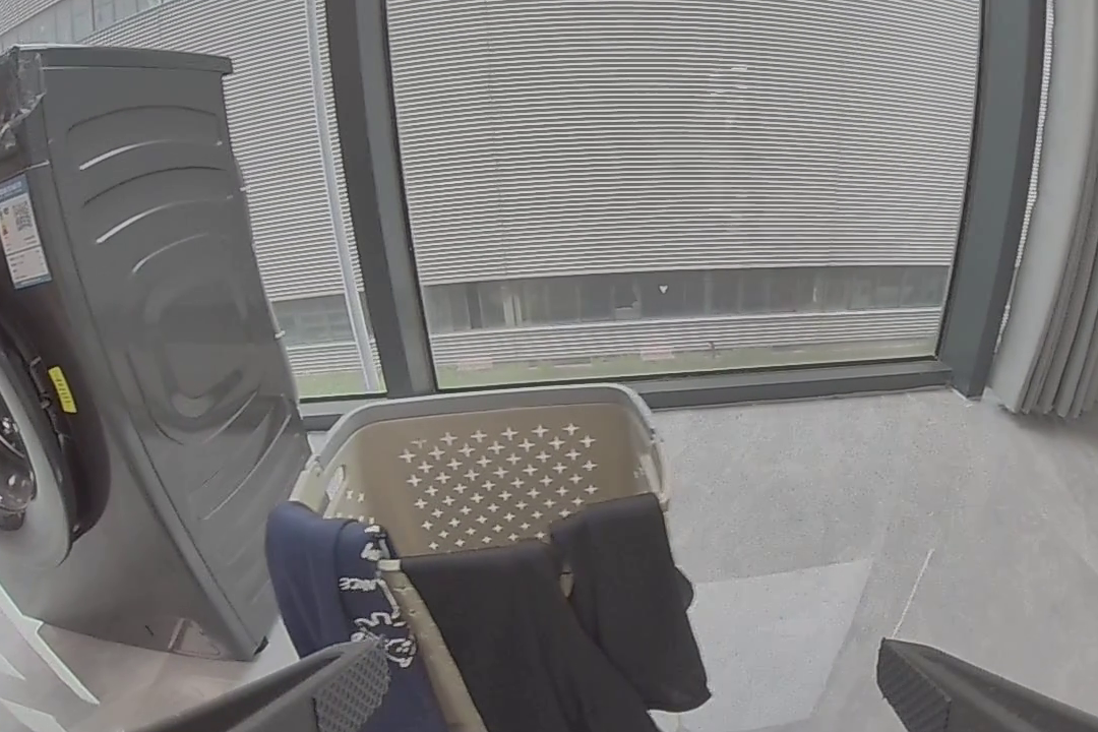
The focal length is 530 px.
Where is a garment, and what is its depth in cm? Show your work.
Pixel: (627, 590)
Edges: (582, 627), (691, 589)
Size in the image = sqrt((691 - 582)^2 + (627 - 589)^2) = 115 px
Physical size: about 10.4 cm
Depth = focal length * physical size / size in the image = 530 * 10.4 / 115 = 47.9 cm
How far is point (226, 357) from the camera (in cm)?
65.9
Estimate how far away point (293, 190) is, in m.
1.04
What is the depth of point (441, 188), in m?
1.12
